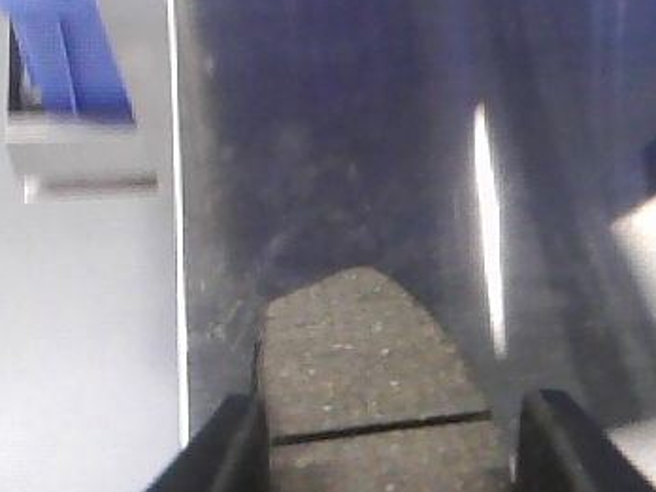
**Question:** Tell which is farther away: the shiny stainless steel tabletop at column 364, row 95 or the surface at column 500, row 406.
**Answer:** shiny stainless steel tabletop at column 364, row 95

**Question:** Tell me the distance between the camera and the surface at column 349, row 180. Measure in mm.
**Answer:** 327

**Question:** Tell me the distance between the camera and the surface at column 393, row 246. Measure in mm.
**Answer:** 314

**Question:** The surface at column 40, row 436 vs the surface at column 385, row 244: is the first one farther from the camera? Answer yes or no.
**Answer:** yes

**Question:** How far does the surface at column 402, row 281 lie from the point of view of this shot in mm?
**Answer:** 308

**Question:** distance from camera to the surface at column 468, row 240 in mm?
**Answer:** 315

